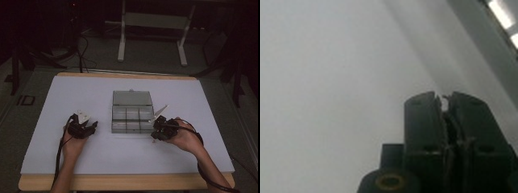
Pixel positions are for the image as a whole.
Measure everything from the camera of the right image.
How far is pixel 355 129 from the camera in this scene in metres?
0.16

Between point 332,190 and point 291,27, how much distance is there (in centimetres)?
7.4

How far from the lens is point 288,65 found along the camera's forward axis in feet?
0.54

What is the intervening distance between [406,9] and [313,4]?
4.2 centimetres

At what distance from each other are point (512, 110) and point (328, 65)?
0.08m

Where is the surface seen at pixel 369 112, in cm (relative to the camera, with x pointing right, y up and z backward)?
(-0.8, -0.7, -16.1)

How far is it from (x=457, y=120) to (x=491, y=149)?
0.058 ft

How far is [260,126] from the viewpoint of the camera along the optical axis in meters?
0.16

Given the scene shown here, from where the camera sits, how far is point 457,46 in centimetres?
16.3

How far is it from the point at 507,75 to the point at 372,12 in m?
0.07

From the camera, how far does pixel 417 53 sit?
0.536ft

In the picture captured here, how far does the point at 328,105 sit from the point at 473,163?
9.7 cm

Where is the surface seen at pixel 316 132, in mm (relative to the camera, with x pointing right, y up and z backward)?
(-31, -16, -161)

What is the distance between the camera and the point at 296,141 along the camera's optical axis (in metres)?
0.16

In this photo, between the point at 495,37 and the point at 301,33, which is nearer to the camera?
the point at 495,37

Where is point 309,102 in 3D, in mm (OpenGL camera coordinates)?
(-34, -3, -163)

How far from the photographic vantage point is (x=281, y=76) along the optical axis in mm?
164

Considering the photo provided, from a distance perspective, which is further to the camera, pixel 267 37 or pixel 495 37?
pixel 267 37

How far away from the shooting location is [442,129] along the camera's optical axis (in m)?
0.09

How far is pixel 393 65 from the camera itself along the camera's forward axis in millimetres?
163
